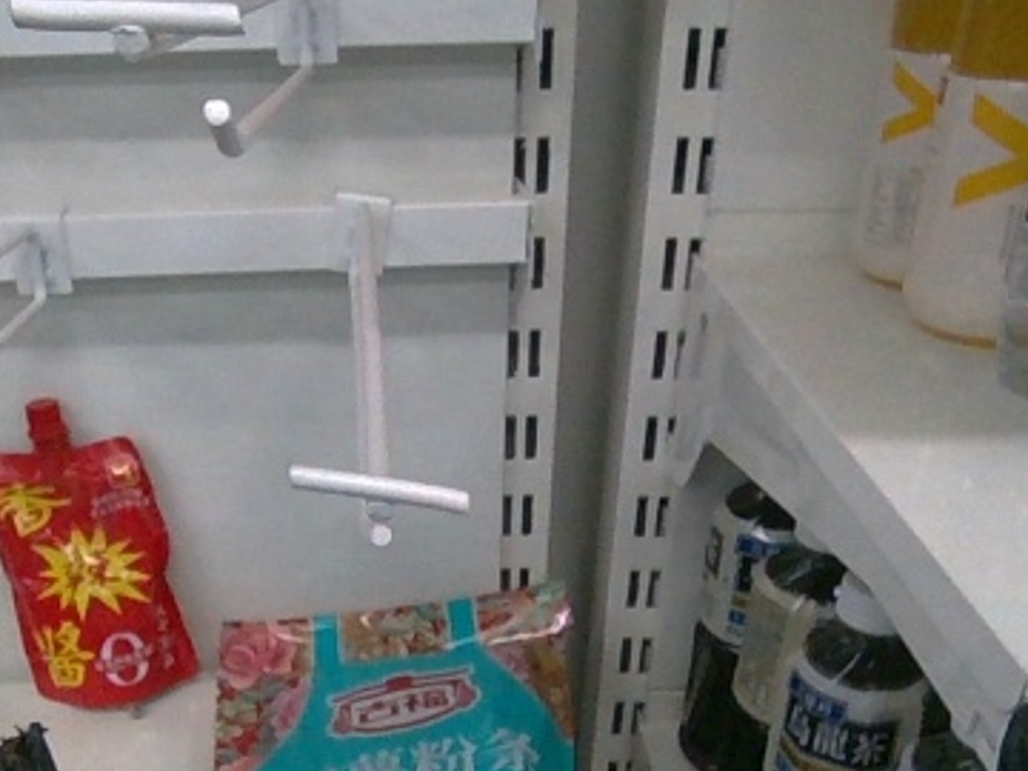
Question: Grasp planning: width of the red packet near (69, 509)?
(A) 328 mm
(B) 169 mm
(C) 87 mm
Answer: (C) 87 mm

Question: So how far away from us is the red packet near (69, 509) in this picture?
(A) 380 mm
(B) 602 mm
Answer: (B) 602 mm

